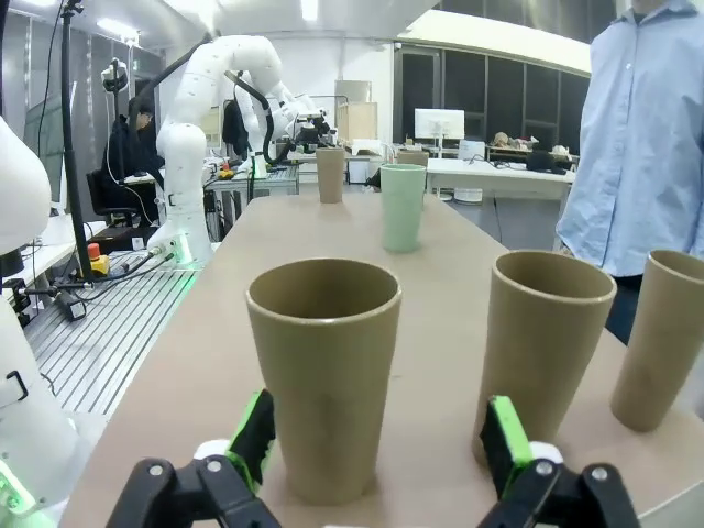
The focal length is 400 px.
What's the camera's distance to the tan cup near column 321, row 375?
0.19 meters
Is point column 454, row 95 out past 10 meters from the camera? Reply YES or NO.
NO
which one closer to camera, point column 299, row 435 or point column 165, row 48?
Point column 299, row 435
Would you say point column 371, row 279 is behind point column 145, row 242, depth-wise, from the camera's view? Reply YES or NO.
NO
Depth check: which is nearer the camera, point column 338, row 424 or point column 257, row 168?
Point column 338, row 424
Between the tan cup near column 321, row 375 and point column 454, row 95, what's the distance?
6.46 meters
